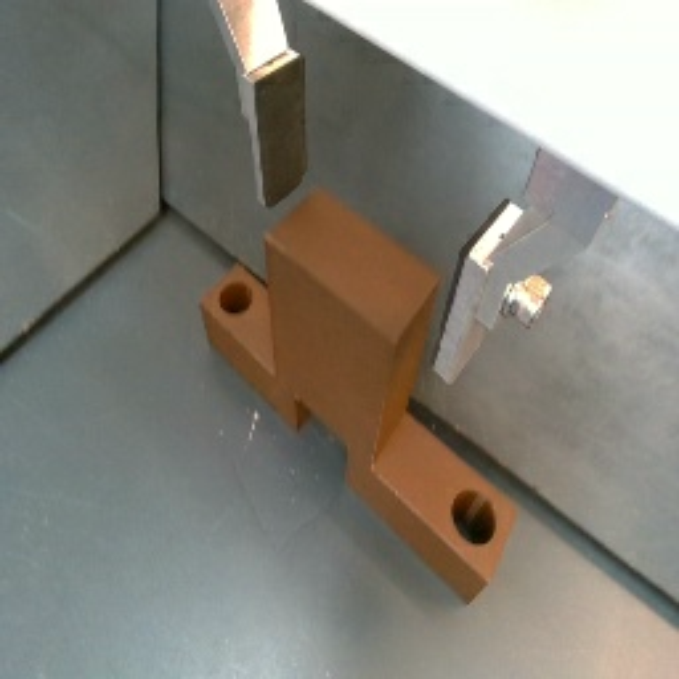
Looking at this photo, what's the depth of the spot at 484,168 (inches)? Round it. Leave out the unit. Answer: 9
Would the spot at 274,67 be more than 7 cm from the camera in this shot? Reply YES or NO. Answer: YES
